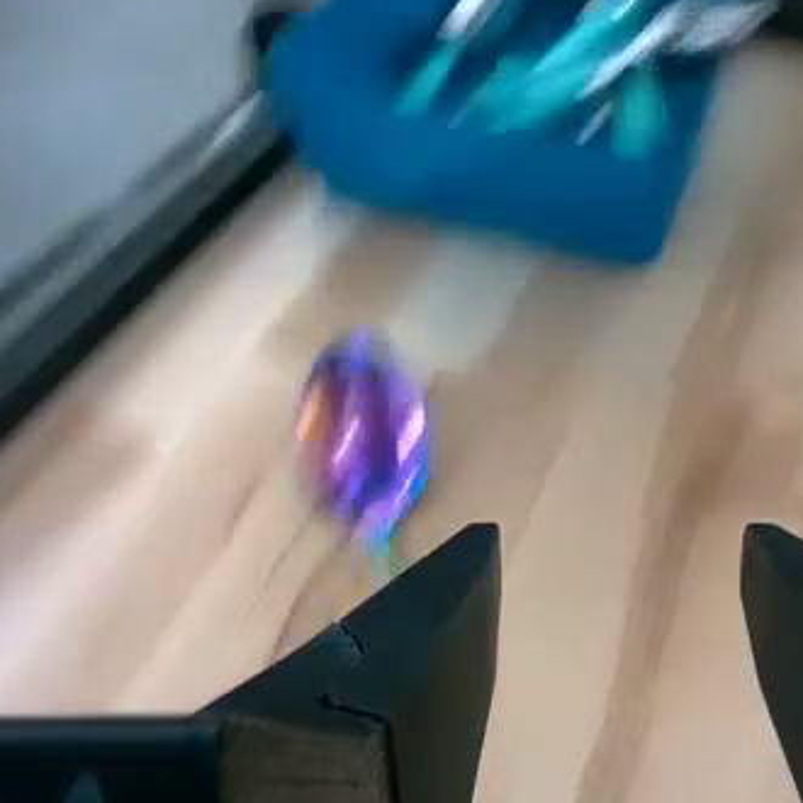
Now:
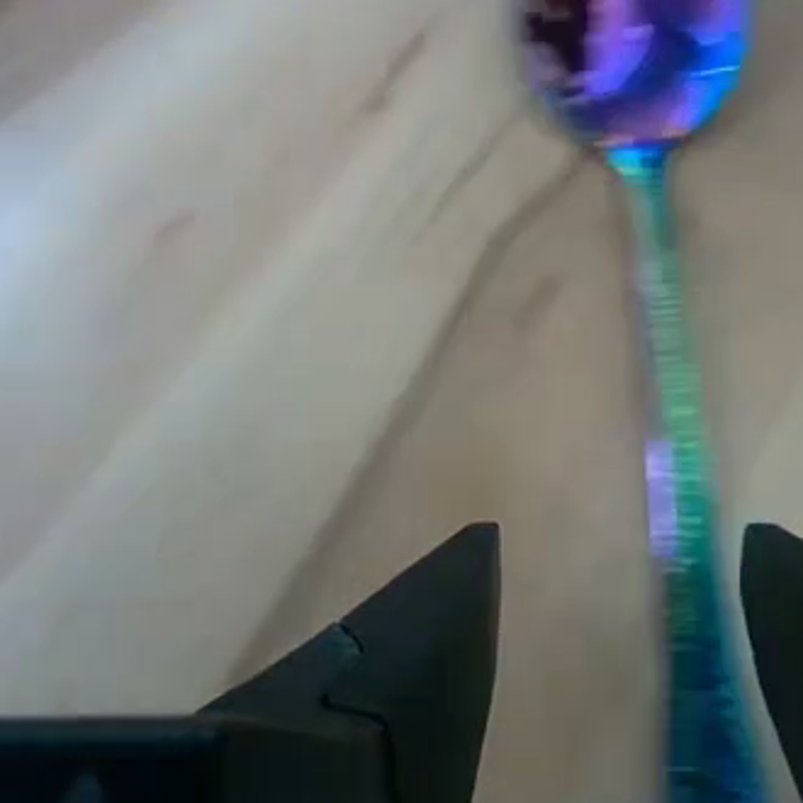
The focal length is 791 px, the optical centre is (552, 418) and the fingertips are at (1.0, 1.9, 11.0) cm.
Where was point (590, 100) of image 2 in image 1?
[349, 497]
